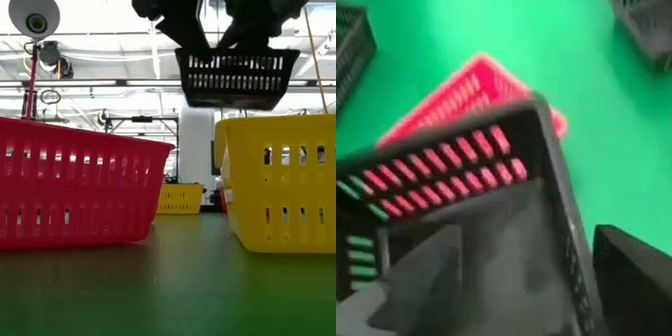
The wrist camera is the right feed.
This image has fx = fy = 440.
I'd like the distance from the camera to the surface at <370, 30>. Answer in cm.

~46.6 centimetres.

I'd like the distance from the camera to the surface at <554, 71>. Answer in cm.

~41.8 centimetres.

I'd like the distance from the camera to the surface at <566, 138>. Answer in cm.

~38.8 centimetres.

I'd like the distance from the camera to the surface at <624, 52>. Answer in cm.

~40.7 centimetres.

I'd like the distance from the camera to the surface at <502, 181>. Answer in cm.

~21.6 centimetres.

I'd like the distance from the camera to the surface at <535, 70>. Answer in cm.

~42.5 centimetres.

